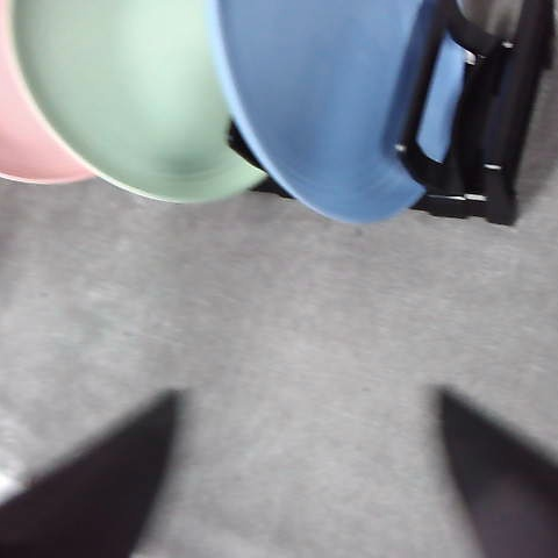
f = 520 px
With respect to the gripper tips, the lateral displacement of the green plate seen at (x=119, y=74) is 12 cm to the left.
Moving straight along its axis, the tool tip reaches the level of the dish rack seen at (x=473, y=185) after 21 cm.
In the wrist camera image, pointing straight at the green plate requires the gripper to move up.
To point right at the dish rack, I need to shift 10 cm to the right and 1 cm up.
Along where the gripper points, the separation between its tips and the green plate is 27 cm.
